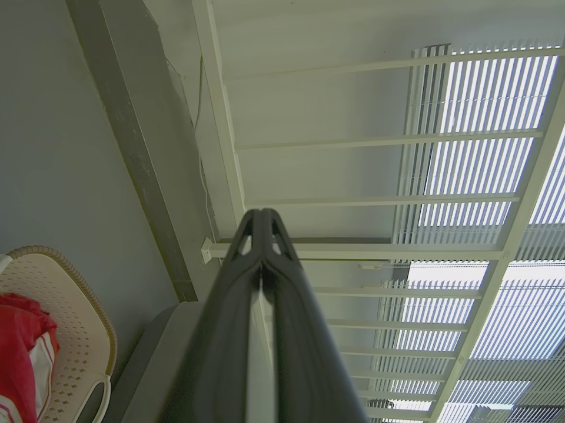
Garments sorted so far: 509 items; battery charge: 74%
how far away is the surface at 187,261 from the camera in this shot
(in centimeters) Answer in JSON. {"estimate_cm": 90.6}
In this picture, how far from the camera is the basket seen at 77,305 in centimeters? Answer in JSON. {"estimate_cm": 43.0}
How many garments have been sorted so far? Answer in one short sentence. So far, 509 items have been sorted.
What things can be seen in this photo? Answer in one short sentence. There is a pale perforated basket with red and white fabric in it, a pale railing, slatted blinds and a dark gripper.
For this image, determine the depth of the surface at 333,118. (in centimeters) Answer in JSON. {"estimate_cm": 96.2}
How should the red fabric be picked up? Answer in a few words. Pinch a loose fold and lift.
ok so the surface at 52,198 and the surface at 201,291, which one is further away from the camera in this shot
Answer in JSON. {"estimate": "surface at 201,291"}
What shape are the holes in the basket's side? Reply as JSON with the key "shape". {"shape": "round"}
